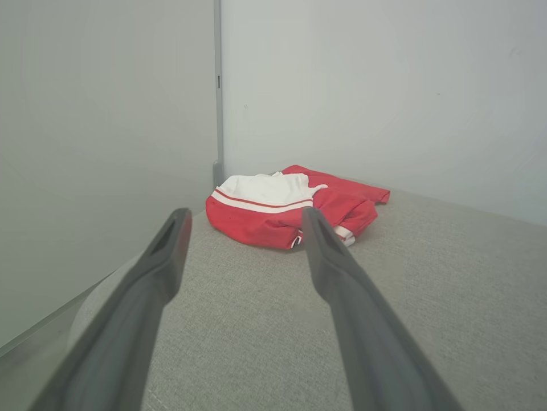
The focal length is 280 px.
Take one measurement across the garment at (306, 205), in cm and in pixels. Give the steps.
True size ≈ 29.3 cm
Edges: (206, 212), (386, 201)
Size in the image = √((386 - 206)² + (212 - 201)²) = 180 px
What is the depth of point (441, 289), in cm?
28.6
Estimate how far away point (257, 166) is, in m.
0.954
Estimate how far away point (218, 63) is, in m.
0.872
